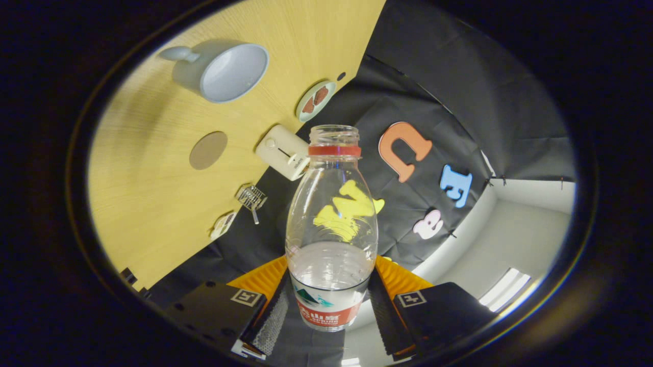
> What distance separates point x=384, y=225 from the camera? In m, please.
Its depth is about 0.991 meters.
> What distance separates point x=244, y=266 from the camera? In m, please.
Its depth is about 0.984 meters.
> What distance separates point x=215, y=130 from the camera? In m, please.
Its depth is about 0.252 meters.
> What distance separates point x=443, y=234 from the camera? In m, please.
Its depth is about 1.096 meters.
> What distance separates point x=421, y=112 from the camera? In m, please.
Its depth is about 0.778 meters.
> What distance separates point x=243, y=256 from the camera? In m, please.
Its depth is about 0.953 meters.
